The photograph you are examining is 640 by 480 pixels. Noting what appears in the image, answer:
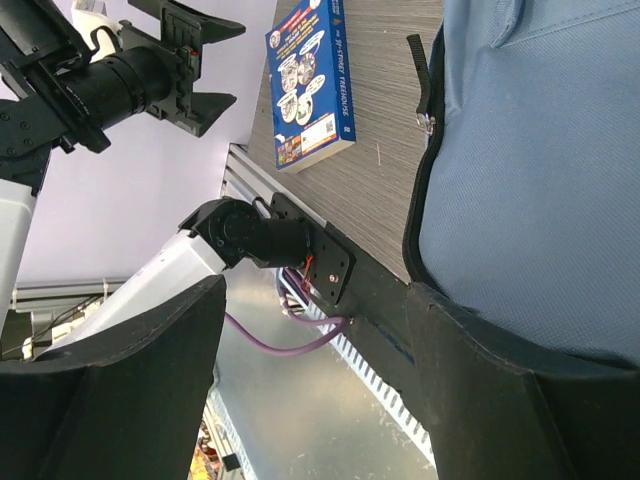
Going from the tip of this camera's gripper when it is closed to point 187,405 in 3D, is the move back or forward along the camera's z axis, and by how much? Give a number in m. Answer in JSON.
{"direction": "back", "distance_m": 0.041}

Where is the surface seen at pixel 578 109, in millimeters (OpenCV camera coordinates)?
(108, -55, 163)

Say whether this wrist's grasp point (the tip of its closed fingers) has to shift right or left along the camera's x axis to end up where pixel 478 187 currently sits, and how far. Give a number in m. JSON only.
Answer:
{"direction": "right", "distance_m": 0.074}

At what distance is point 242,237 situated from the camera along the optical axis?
1.399 ft

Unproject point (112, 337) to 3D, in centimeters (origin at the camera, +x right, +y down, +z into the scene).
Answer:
(-4.6, 2.1, 8.5)

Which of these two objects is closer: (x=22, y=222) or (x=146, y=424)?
(x=146, y=424)

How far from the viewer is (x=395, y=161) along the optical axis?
38.8 cm

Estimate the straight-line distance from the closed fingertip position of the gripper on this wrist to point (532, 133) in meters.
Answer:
0.118

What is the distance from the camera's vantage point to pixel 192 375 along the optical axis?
11.2cm

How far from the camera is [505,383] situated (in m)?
0.069

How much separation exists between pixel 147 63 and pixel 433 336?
40.2cm

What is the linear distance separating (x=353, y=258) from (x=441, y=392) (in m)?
0.332

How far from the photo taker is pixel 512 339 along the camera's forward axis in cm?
8.9

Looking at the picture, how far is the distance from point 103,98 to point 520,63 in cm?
34.1

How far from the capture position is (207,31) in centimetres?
38.8

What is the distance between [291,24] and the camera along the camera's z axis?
49.6 centimetres

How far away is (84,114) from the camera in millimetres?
342

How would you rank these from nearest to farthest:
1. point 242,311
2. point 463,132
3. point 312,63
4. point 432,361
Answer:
point 432,361
point 463,132
point 312,63
point 242,311

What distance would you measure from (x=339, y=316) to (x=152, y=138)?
0.440 m

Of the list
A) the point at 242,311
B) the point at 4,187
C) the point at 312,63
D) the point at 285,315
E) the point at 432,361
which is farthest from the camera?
the point at 242,311

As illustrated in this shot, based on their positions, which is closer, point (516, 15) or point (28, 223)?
point (516, 15)

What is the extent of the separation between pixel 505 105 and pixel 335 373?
0.366m

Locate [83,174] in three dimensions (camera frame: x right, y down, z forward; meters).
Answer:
(-0.377, -0.103, 0.615)

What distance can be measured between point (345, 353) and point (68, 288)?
0.515 m

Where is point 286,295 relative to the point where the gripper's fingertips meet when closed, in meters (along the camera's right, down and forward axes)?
(-0.047, 0.062, 0.412)

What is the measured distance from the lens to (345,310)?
17.72 inches
